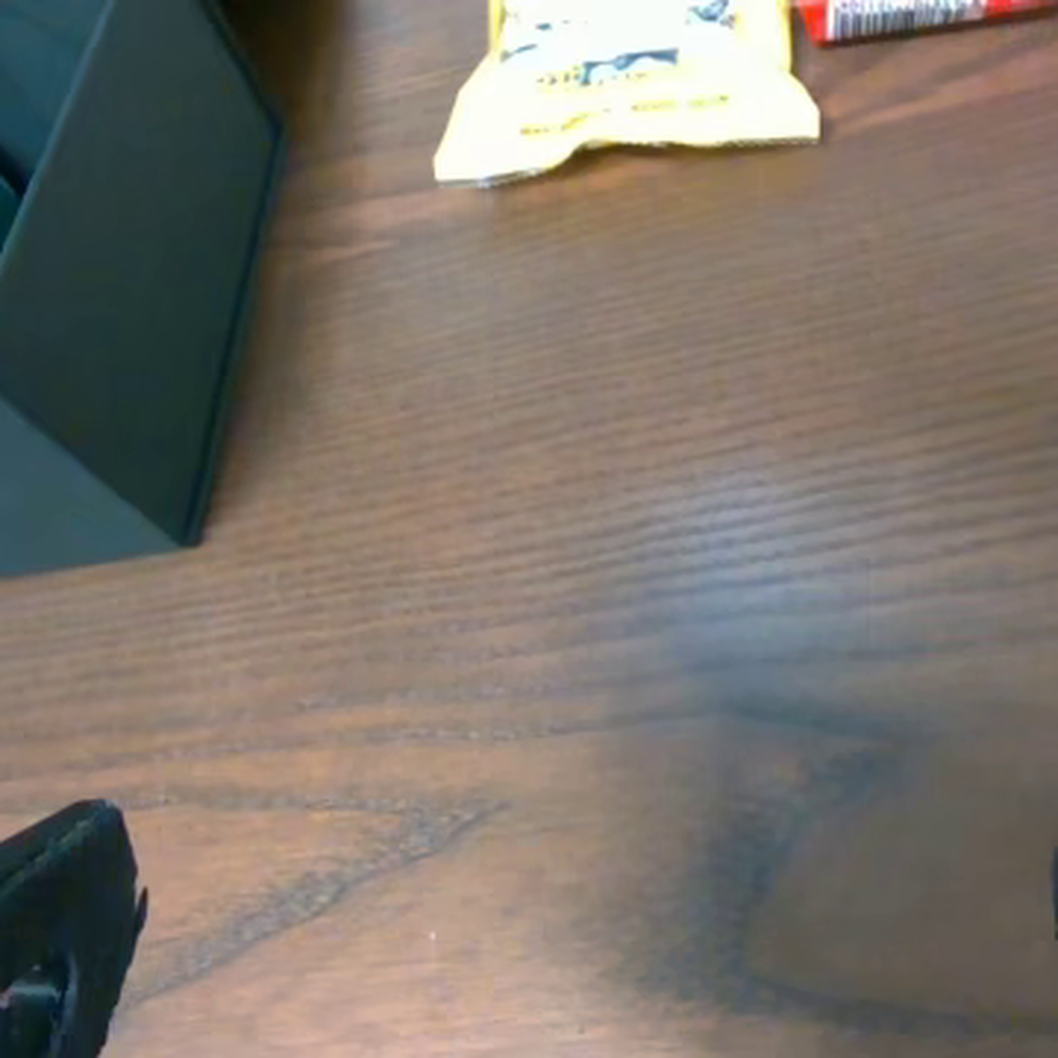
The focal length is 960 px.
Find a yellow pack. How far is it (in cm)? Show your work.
Location: (609, 72)
Opposite edges: (458, 96), (787, 52)
Apparent size = √((787 - 458)² + (96 - 52)²) = 332 px
Actual size ≈ 9.8 cm
Distance = focal length × actual size / apparent size = 960 × 9.8 / 332 = 28.3 cm
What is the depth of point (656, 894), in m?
0.18
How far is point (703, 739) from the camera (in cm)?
19.4
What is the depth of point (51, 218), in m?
0.22
